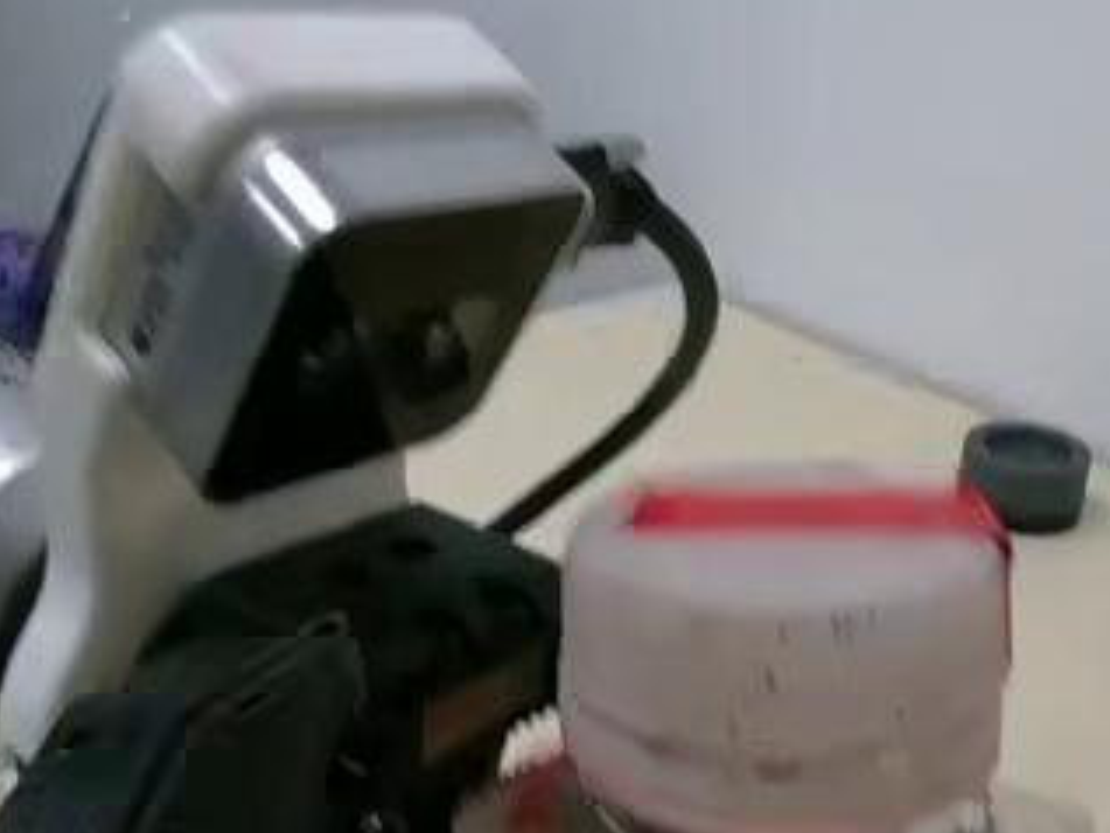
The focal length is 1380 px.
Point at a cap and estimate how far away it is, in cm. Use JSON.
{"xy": [782, 638], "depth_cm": 9.8}
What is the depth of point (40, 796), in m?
0.071
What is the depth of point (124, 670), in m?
0.152
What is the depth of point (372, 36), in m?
0.134
